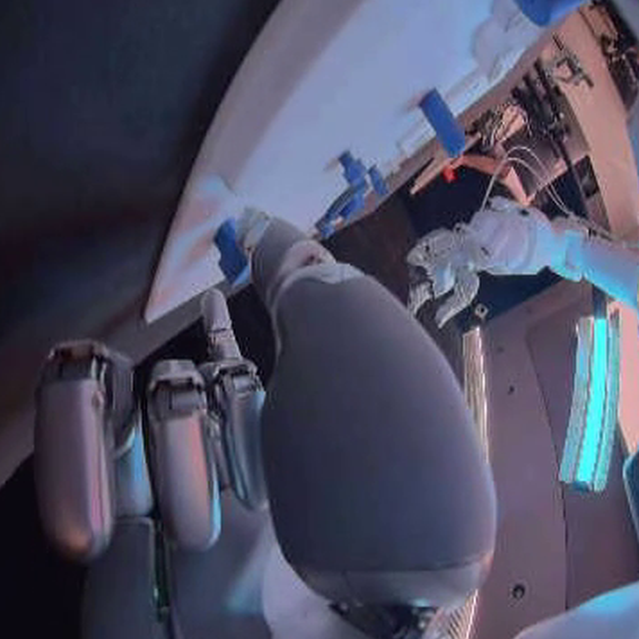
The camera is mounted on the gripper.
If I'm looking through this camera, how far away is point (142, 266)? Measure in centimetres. I'd estimate 9.9 centimetres.
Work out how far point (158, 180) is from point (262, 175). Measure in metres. The distance is about 0.039 metres.
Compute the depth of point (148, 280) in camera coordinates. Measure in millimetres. 113 millimetres or so.
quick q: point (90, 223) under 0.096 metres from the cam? yes
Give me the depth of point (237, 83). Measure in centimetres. I'd say 5.9 centimetres.
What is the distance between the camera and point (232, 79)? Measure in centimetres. Estimated at 5.9 centimetres.
